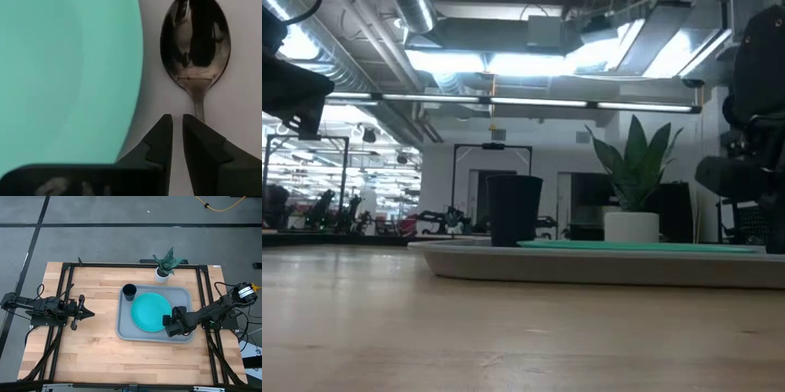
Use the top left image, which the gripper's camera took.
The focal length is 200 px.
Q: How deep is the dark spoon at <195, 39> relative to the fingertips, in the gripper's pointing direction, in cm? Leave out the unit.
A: 1.1
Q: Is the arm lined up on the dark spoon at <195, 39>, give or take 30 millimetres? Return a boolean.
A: false
